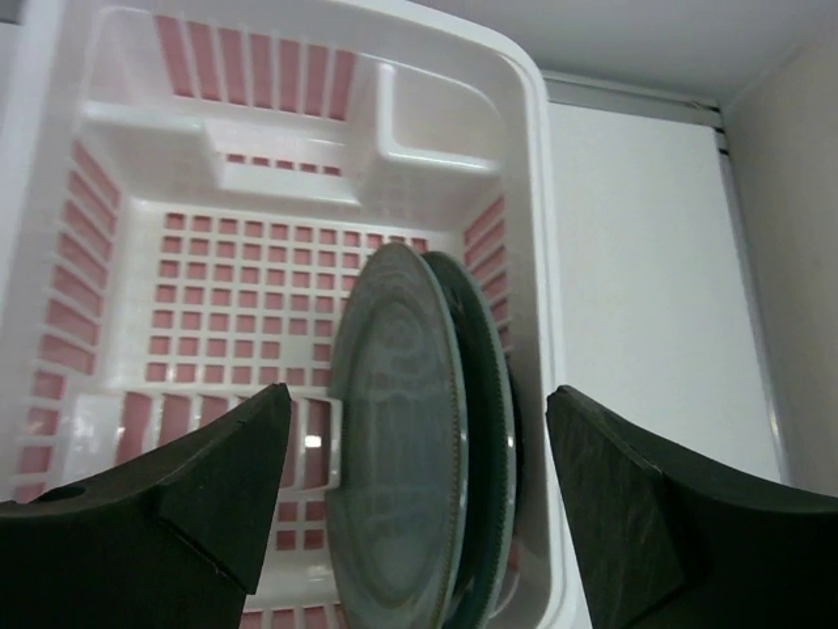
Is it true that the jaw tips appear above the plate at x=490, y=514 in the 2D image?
yes

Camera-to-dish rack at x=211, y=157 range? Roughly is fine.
about 0.36 m

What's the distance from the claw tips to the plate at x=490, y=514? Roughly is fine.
about 0.08 m

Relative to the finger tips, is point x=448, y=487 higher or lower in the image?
lower

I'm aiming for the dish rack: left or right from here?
left

